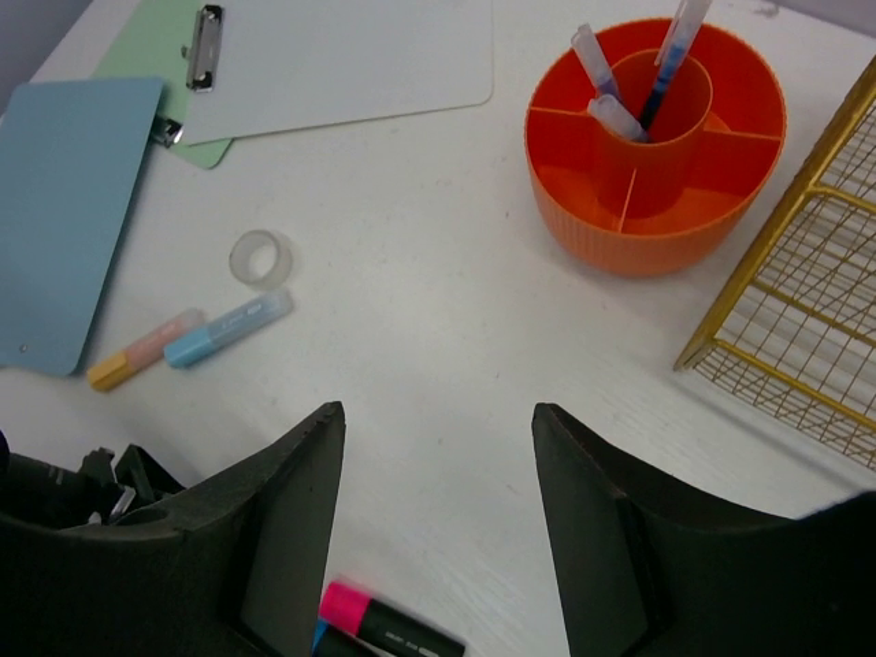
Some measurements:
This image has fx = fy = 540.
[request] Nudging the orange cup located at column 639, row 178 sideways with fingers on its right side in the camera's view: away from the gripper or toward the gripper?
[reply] toward the gripper
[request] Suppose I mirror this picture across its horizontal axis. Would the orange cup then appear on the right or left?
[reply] right
